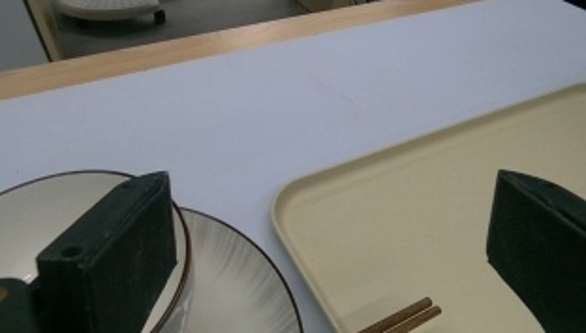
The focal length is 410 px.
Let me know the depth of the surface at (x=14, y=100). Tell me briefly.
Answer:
About 36.3 cm from the camera.
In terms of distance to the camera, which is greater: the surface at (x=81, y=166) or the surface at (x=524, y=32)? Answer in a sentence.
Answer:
My answer is the surface at (x=524, y=32).
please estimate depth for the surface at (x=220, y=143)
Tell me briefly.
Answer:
Close to 33.1 cm.
